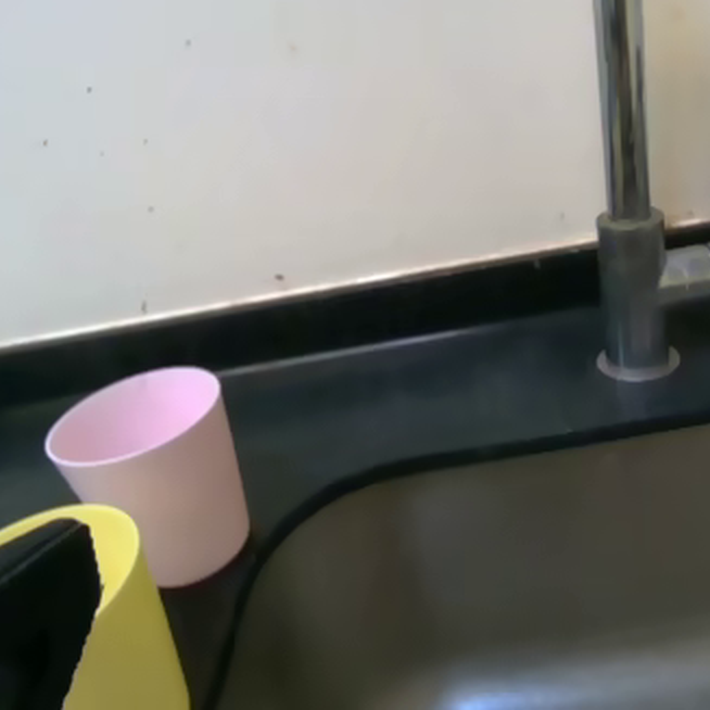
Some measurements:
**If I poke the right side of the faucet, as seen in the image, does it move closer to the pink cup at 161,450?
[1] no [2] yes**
2

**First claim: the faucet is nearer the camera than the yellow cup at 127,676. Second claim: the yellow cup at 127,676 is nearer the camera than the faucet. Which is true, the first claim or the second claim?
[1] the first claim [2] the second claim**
2

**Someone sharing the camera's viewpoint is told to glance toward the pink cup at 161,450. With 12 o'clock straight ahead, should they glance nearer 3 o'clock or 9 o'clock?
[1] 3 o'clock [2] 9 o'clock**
2

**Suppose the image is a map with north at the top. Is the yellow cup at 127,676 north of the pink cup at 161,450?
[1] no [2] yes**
1

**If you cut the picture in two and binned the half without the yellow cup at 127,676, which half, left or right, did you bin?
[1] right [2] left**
1

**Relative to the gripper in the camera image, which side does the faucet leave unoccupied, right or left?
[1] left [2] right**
1

